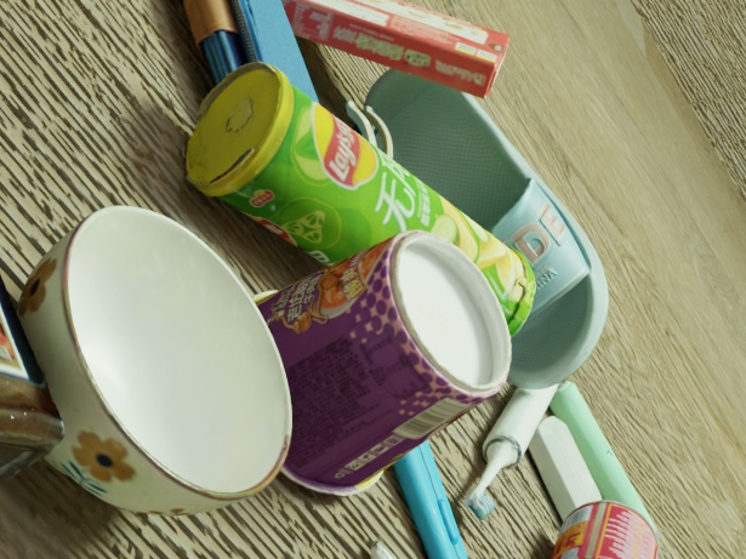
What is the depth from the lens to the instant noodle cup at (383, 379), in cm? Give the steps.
Edge pixels: (284, 458), (511, 354)
Real size across the line of sight ~ 11.7 cm
Size in pixels = sqrt((511 - 284)**2 + (458 - 354)**2) = 250 px
Focal length ~ 1110 px
Depth = focal length * real size / size in pixels = 1110 * 11.7 / 250 = 51.9 cm
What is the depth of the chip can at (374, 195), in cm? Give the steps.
Edge pixels: (208, 95), (518, 331)
Real size across the line of sight ~ 21.4 cm
Size in pixels = sqrt((518 - 208)**2 + (331 - 95)**2) = 390 px
Depth = focal length * real size / size in pixels = 1110 * 21.4 / 390 = 60.9 cm
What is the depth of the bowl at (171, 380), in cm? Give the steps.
Edge pixels: (144, 208), (144, 513)
Real size across the line of sight ~ 11.0 cm
Size in pixels = 513 - 208 = 305 px
Depth = focal length * real size / size in pixels = 1110 * 11.0 / 305 = 40.0 cm
